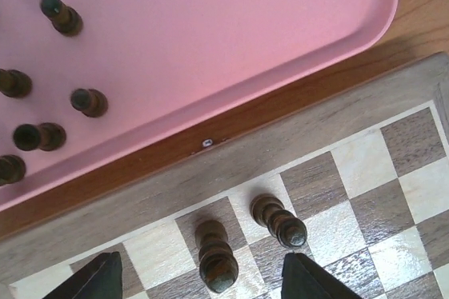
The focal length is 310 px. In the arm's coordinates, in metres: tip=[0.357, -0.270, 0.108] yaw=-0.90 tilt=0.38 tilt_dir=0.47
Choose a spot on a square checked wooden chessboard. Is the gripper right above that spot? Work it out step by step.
Square checked wooden chessboard: pixel (375, 196)
Spot straight below the gripper: (192, 216)
Error right in the image ≈ 0.102 m
Error up in the image ≈ 0.010 m
Image right, in the arm's axes = (cos(yaw), sin(yaw)) = (cos(-0.90), sin(-0.90)) = (0.622, -0.783)
Image up, in the arm's axes = (-sin(yaw), cos(yaw)) = (0.783, 0.622)
Move = error right × image right + error up × image up = 0.102 × (0.622, -0.783) + 0.010 × (0.783, 0.622) = (0.071, -0.074) m
Target = tip + move = (0.357, -0.270) + (0.071, -0.074) = (0.428, -0.344) m
Distance to move = √(0.071² + (-0.074)²) = 0.103 m
Lined up (within 0.02 m)? 0.103 ≥ 0.02, so no
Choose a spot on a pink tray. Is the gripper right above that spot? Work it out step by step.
Pink tray: pixel (180, 44)
Spot straight below the gripper: (192, 216)
Error right in the image ≈ -0.006 m
Error up in the image ≈ 0.097 m
Image right, in the arm's axes = (cos(yaw), sin(yaw)) = (cos(-0.90), sin(-0.90)) = (0.622, -0.783)
Image up, in the arm's axes = (-sin(yaw), cos(yaw)) = (0.783, 0.622)
Move = error right × image right + error up × image up = -0.006 × (0.622, -0.783) + 0.097 × (0.783, 0.622) = (0.072, 0.065) m
Target = tip + move = (0.357, -0.270) + (0.072, 0.065) = (0.429, -0.205) m
Distance to move = √(0.072² + 0.065²) = 0.097 m
Lined up (within 0.02 m)? 0.097 ≥ 0.02, so no
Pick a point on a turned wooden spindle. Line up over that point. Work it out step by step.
Turned wooden spindle: pixel (269, 212)
Spot straight below the gripper: (192, 216)
Error right in the image ≈ 0.036 m
Error up in the image ≈ 0.006 m
Image right, in the arm's axes = (cos(yaw), sin(yaw)) = (cos(-0.90), sin(-0.90)) = (0.622, -0.783)
Image up, in the arm's axes = (-sin(yaw), cos(yaw)) = (0.783, 0.622)
Move = error right × image right + error up × image up = 0.036 × (0.622, -0.783) + 0.006 × (0.783, 0.622) = (0.027, -0.024) m
Target = tip + move = (0.357, -0.270) + (0.027, -0.024) = (0.384, -0.294) m
Distance to move = √(0.027² + (-0.024)²) = 0.036 m
Already lined up (within 0.02 m)? 0.036 ≥ 0.02, so no
